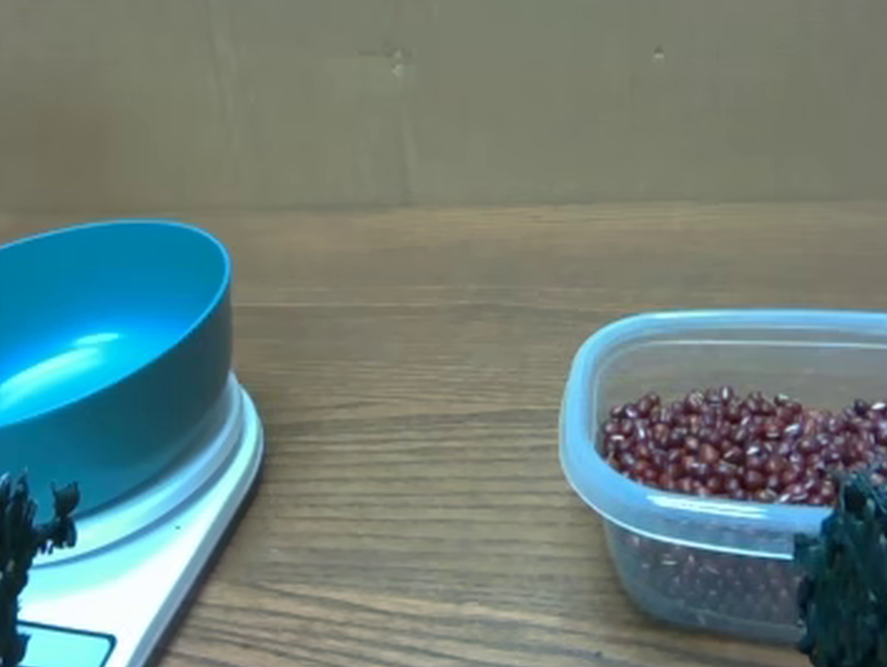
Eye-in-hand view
How far off is the scale located at (x=106, y=595) from the hand's fingertips?
Approximately 26 centimetres.

How far off is the bowl located at (x=41, y=362) from the hand's fingertips?
Approximately 37 centimetres.

